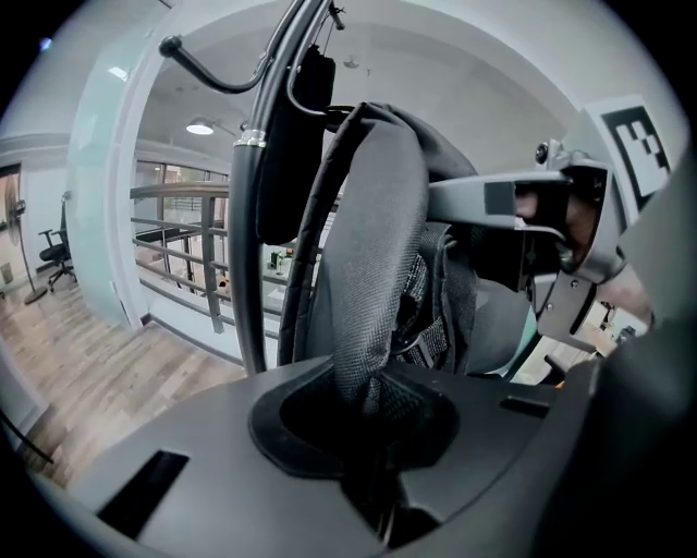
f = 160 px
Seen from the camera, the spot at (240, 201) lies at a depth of 16.2 centimeters.
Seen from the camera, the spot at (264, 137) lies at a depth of 14.3 centimeters.
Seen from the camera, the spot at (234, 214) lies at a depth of 16.8 centimeters.
